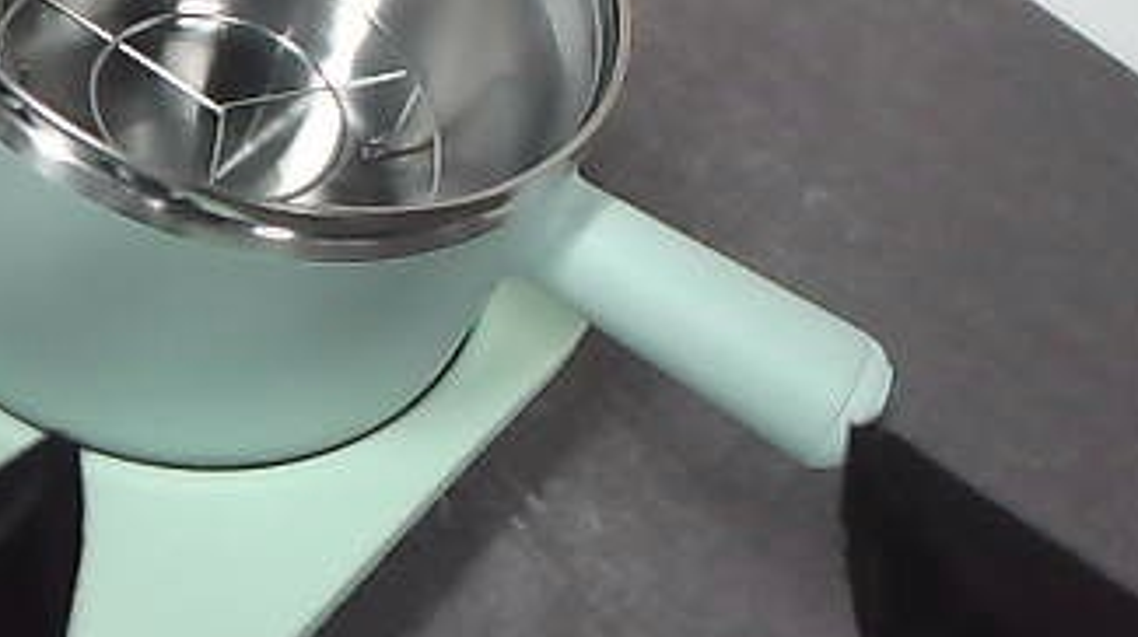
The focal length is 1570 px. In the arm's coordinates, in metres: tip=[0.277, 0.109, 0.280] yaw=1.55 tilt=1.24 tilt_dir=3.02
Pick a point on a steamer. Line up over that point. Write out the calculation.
Steamer: pixel (124, 299)
Spot straight below the gripper: below the image
Offset right in the image ≈ -0.026 m
Offset up in the image ≈ 0.125 m
Image right, in the arm's axes = (cos(yaw), sin(yaw)) = (cos(1.55), sin(1.55)) = (0.021, 1.000)
Image up, in the arm's axes = (-sin(yaw), cos(yaw)) = (-1.000, 0.021)
Move = offset right × image right + offset up × image up = -0.026 × (0.021, 1.000) + 0.125 × (-1.000, 0.021) = (-0.126, -0.023) m
New position = tip + move = (0.277, 0.109) + (-0.126, -0.023) = (0.151, 0.086) m
Distance to move = √((-0.126)² + (-0.023)²) = 0.128 m
Lined up before moving (within 0.02 m)? 0.128 ≥ 0.02, so no
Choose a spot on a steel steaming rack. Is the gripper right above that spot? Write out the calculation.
Steel steaming rack: pixel (232, 92)
Spot straight below the gripper: below the image
Offset right in the image ≈ -0.010 m
Offset up in the image ≈ 0.216 m
Image right, in the arm's axes = (cos(yaw), sin(yaw)) = (cos(1.55), sin(1.55)) = (0.021, 1.000)
Image up, in the arm's axes = (-sin(yaw), cos(yaw)) = (-1.000, 0.021)
Move = offset right × image right + offset up × image up = -0.010 × (0.021, 1.000) + 0.216 × (-1.000, 0.021) = (-0.216, -0.005) m
New position = tip + move = (0.277, 0.109) + (-0.216, -0.005) = (0.061, 0.104) m
Distance to move = √((-0.216)² + (-0.005)²) = 0.216 m
Lined up (within 0.02 m)? 0.216 ≥ 0.02, so no
